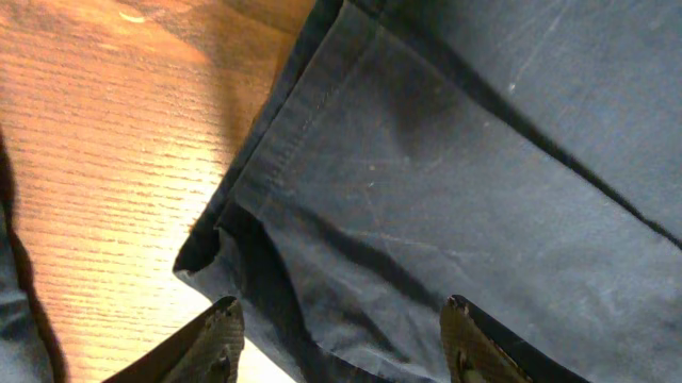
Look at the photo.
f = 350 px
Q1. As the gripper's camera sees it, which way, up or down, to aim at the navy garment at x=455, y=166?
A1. up

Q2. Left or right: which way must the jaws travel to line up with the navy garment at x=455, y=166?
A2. right

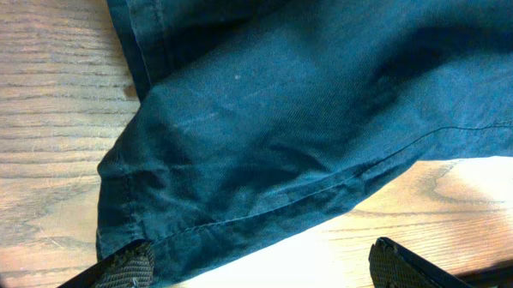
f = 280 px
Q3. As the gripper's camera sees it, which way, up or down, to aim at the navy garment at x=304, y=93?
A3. up

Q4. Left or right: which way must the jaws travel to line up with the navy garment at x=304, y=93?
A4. right

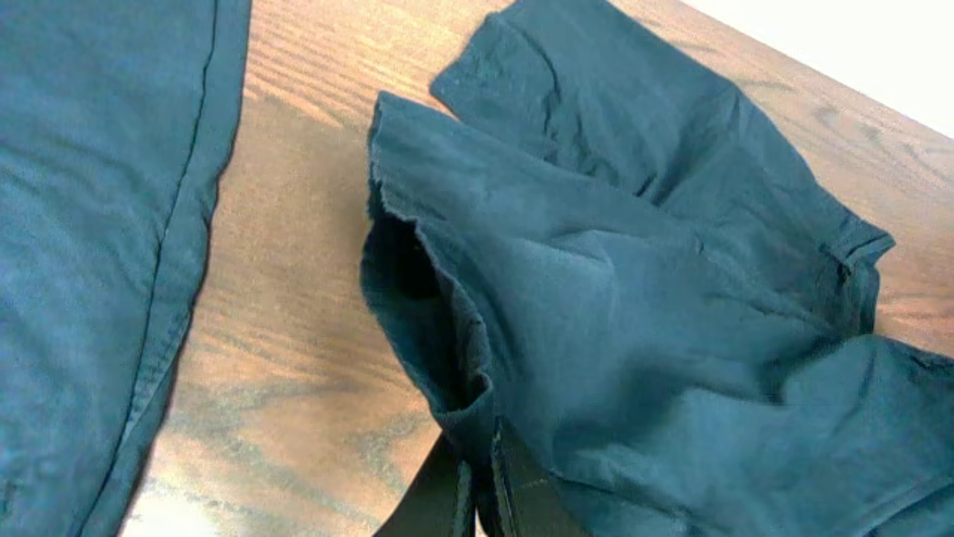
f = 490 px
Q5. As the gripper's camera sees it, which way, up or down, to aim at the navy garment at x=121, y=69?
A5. up

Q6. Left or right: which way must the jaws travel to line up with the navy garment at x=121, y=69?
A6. left

